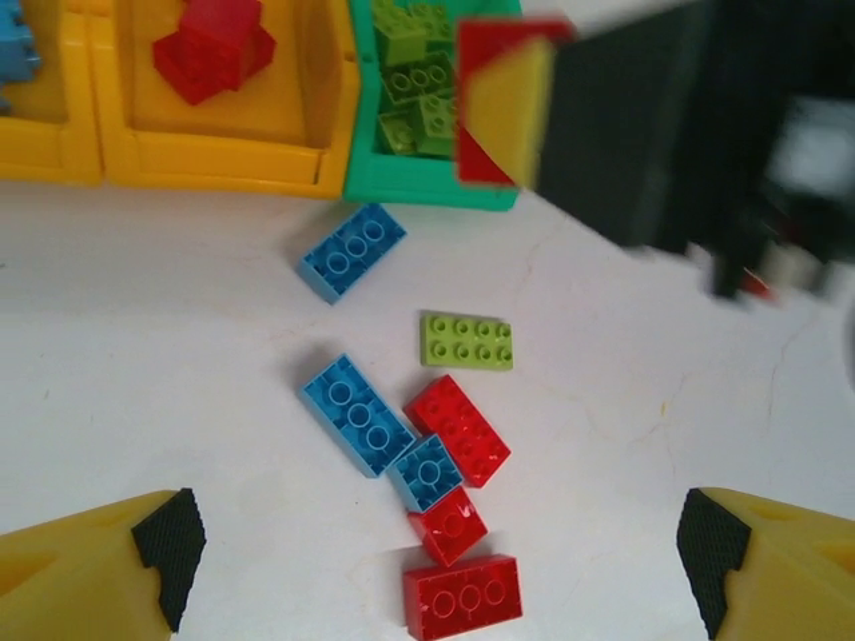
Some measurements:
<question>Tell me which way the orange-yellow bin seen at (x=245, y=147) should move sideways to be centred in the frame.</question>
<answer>right</answer>
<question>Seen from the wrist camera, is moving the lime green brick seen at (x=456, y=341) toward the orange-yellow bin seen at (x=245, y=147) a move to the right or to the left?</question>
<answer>left</answer>
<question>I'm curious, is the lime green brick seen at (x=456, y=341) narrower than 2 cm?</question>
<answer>no</answer>
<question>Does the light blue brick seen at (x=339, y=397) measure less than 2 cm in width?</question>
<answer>no</answer>
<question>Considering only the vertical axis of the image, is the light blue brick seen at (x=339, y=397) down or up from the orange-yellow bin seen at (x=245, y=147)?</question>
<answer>down</answer>
